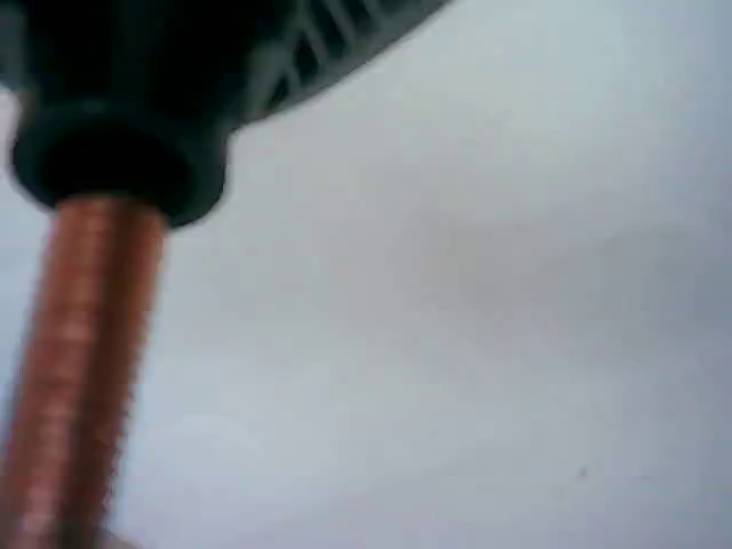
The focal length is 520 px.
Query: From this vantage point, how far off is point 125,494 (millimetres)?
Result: 217 millimetres
